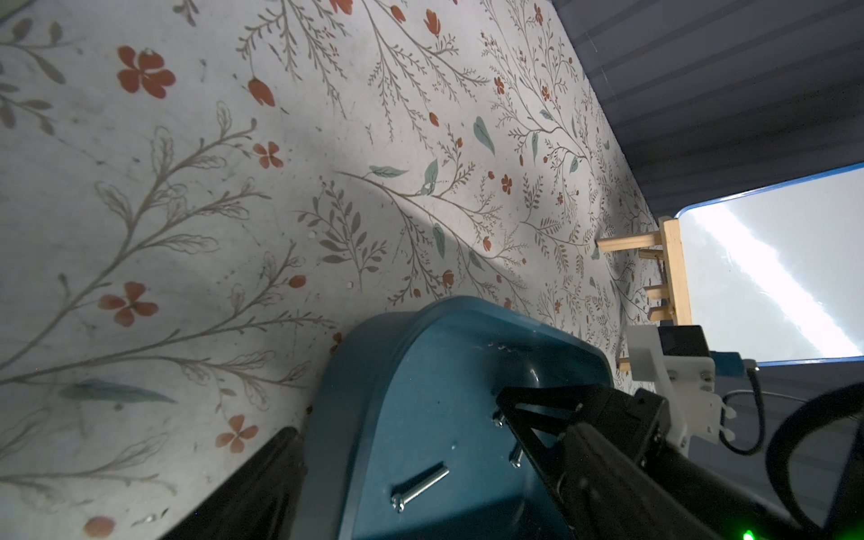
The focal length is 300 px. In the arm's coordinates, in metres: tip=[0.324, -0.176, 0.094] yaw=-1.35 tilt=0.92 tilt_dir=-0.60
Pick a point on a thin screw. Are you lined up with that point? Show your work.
Thin screw: pixel (400, 499)
Going straight down, the gripper lands at: (334, 395)
Offset right in the image ≈ 0.043 m
Offset up in the image ≈ -0.062 m
Image right, in the arm's axes = (cos(yaw), sin(yaw)) = (cos(-1.35), sin(-1.35)) = (0.219, -0.976)
Image up, in the arm's axes = (-sin(yaw), cos(yaw)) = (0.976, 0.219)
Move = offset right · image right + offset up · image up = 0.043 · (0.219, -0.976) + (-0.062) · (0.976, 0.219) = (-0.051, -0.056) m
Goal = tip + move = (0.324, -0.176) + (-0.051, -0.056) = (0.273, -0.232) m
Length of the move = √((-0.051)² + (-0.056)²) = 0.076 m
Lined up (within 0.02 m)? 0.076 ≥ 0.02, so no
